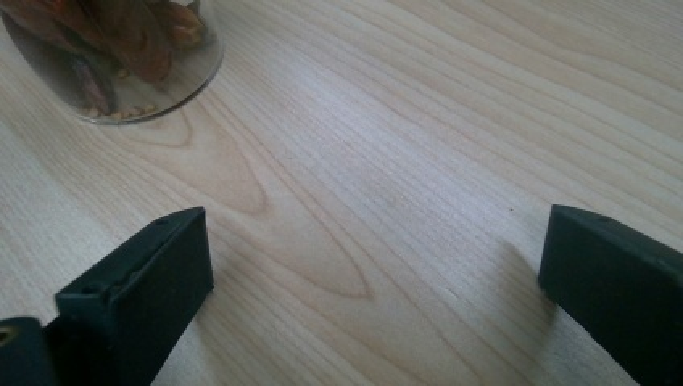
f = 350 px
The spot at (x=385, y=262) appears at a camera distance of 10 centimeters.
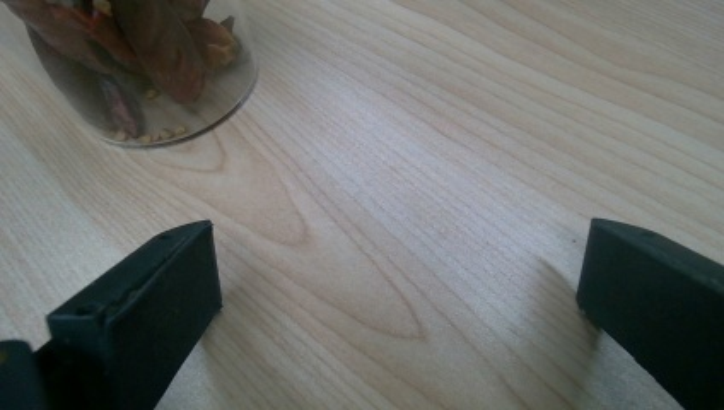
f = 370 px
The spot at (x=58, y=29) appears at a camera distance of 9 centimeters.
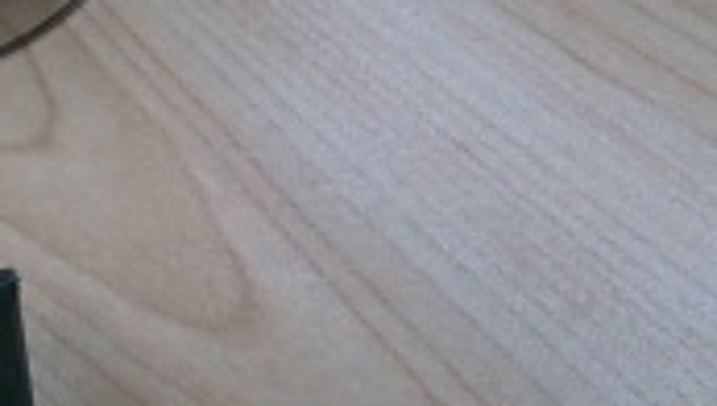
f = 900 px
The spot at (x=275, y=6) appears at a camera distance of 12 centimeters.
